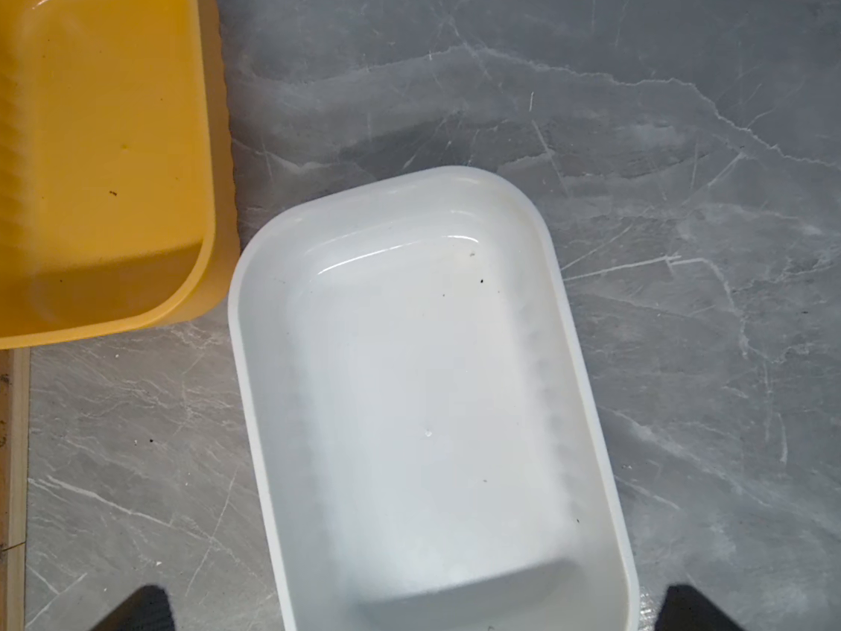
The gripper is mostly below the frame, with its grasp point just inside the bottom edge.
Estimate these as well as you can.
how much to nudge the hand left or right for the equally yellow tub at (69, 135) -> 22.3 centimetres left
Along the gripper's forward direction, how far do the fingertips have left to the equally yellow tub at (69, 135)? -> About 29.1 centimetres
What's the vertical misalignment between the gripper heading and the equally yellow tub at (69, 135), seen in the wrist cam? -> 4.1 centimetres up
